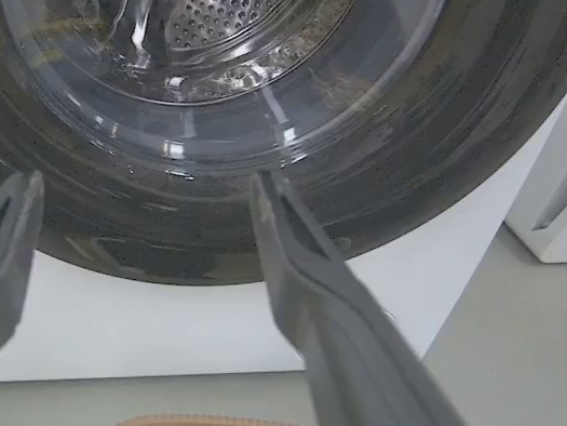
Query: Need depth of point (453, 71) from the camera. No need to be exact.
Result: 40 centimeters or so.
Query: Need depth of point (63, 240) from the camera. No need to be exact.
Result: 40 centimeters or so.
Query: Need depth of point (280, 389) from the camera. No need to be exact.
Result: 67 centimeters or so.
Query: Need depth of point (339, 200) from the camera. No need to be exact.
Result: 44 centimeters or so.
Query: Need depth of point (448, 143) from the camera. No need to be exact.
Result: 43 centimeters or so.
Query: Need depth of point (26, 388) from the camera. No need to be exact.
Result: 59 centimeters or so.
